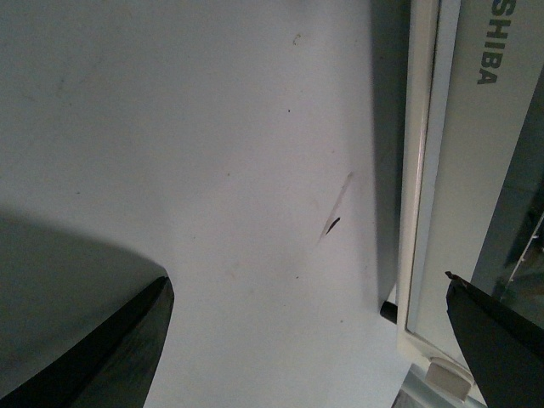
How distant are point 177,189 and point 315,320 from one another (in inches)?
5.65

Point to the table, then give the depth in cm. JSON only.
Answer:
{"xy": [212, 127], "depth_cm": 9.4}

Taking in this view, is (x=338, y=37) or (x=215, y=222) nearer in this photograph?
(x=215, y=222)

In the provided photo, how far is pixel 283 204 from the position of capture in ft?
0.44

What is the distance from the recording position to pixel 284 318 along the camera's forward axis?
0.546ft

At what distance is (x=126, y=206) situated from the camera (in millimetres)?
81

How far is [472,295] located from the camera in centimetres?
8.9

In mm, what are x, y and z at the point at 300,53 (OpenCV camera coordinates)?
(10, -53, 114)

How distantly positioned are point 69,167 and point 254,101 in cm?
5.6

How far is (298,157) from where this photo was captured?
0.13 metres

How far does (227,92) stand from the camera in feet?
0.31

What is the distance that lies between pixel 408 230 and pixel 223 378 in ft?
0.43

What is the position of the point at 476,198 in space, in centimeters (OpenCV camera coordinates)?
(9.5, -0.5, 15.6)

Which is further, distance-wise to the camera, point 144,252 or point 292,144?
point 292,144

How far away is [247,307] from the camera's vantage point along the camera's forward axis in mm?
137

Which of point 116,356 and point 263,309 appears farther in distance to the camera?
point 263,309

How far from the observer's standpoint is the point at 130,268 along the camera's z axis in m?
0.09
